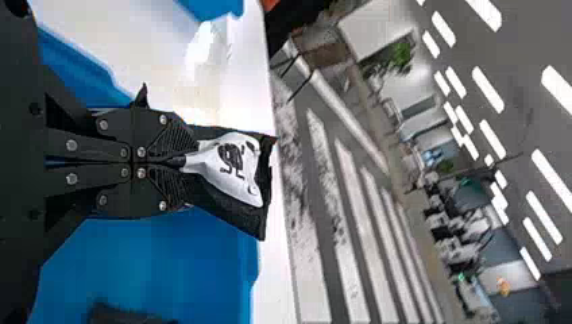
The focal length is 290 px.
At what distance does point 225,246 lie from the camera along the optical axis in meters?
0.27

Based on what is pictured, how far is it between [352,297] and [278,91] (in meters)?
1.99

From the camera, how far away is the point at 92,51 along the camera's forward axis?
29.4 centimetres

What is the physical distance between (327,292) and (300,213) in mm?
578

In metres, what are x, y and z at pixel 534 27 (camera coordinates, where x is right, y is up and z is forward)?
(2.941, 1.601, 3.494)

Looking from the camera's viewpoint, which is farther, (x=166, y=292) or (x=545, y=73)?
(x=545, y=73)

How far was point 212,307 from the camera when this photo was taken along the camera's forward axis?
245 millimetres

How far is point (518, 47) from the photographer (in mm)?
3921

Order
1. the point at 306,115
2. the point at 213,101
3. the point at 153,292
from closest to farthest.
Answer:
the point at 153,292 < the point at 213,101 < the point at 306,115

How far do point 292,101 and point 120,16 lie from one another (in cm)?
280.1

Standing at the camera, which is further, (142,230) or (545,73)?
(545,73)

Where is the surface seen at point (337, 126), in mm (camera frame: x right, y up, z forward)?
(713, 517, 4375)

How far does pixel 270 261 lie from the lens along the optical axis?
40.8 cm

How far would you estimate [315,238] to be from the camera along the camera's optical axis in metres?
2.24

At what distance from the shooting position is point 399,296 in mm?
3461

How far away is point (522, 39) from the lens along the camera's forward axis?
3795 mm

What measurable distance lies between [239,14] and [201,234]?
1.243 feet

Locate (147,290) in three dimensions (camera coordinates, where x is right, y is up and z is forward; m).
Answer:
(-0.121, -0.110, 0.247)

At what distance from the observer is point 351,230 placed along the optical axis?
3020 millimetres

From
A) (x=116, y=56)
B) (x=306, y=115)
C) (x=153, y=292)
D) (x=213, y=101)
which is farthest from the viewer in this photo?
(x=306, y=115)

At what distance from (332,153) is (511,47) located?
119.44 inches

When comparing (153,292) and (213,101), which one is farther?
(213,101)

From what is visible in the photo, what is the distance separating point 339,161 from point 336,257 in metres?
1.51
